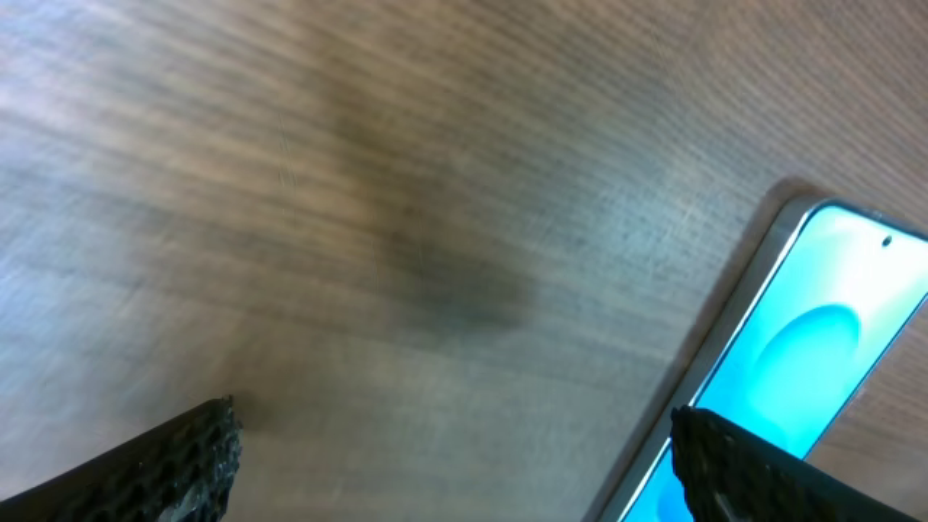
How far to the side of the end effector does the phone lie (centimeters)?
Right 10.7 centimetres
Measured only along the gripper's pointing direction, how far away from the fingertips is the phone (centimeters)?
Around 4.7 centimetres
